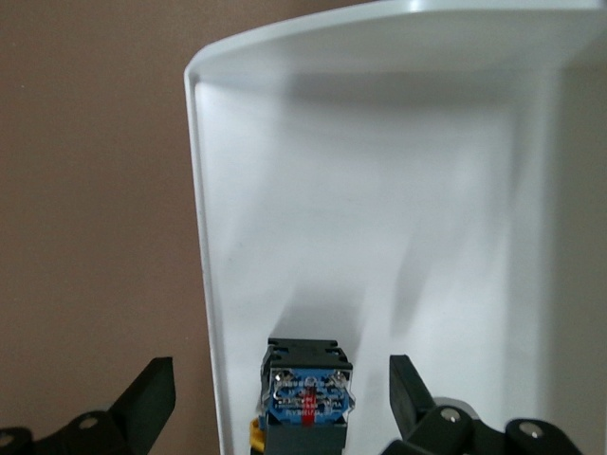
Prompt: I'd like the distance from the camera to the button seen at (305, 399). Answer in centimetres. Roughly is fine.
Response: Approximately 14 centimetres.

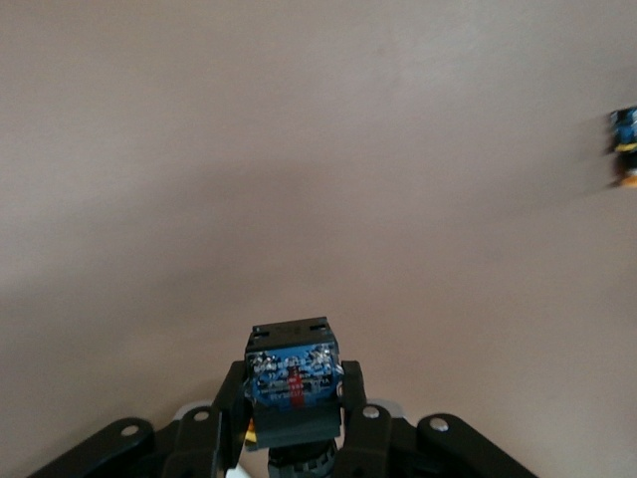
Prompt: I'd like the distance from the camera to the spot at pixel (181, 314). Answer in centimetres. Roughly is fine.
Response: Approximately 43 centimetres.

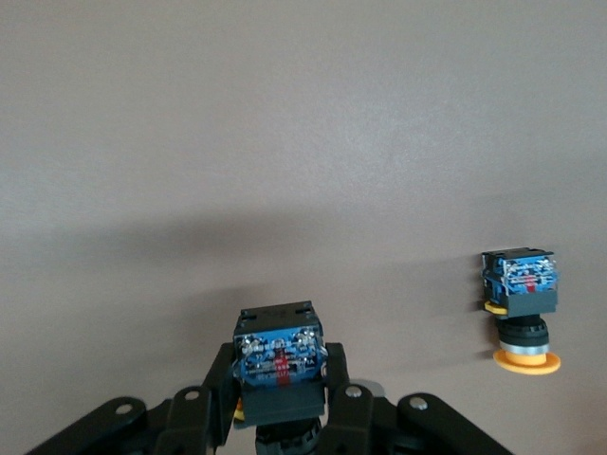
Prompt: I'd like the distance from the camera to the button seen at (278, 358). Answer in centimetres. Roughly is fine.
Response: Approximately 14 centimetres.

